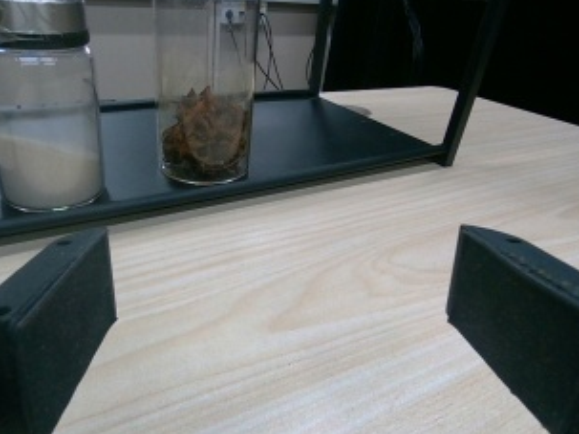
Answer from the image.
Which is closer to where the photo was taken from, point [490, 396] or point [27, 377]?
point [27, 377]
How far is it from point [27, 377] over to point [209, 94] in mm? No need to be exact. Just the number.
206
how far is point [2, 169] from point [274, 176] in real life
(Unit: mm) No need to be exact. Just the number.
161
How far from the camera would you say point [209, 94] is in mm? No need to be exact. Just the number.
241
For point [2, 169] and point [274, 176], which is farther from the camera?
point [274, 176]
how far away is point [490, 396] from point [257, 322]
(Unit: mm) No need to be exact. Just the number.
93
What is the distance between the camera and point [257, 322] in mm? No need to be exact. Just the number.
179
